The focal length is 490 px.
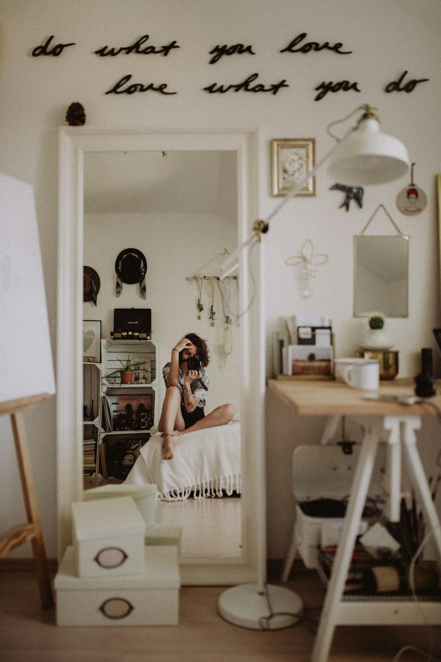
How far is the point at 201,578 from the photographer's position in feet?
7.03

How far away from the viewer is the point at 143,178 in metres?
3.16

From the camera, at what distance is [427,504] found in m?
1.56

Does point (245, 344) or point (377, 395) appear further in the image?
point (245, 344)

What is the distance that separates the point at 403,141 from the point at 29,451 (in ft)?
7.34

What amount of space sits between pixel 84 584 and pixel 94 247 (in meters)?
2.21

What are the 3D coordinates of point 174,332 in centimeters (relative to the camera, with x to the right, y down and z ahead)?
(-38, 1, 403)

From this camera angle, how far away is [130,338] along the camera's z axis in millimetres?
3732

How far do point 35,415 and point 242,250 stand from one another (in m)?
1.22

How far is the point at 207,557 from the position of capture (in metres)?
2.21

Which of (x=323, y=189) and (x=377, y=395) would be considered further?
(x=323, y=189)

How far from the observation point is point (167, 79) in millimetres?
2225

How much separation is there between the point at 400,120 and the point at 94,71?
4.64 feet

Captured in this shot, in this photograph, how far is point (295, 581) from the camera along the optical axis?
2.15 m

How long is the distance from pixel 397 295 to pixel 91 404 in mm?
2211

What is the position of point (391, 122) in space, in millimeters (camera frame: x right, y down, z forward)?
(781, -950, 2230)

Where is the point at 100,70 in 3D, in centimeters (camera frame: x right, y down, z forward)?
(-55, -119, 222)

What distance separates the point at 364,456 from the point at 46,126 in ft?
6.39

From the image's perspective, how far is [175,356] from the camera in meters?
3.22

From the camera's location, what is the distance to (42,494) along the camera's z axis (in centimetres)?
226

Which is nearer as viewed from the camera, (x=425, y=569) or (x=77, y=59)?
(x=425, y=569)
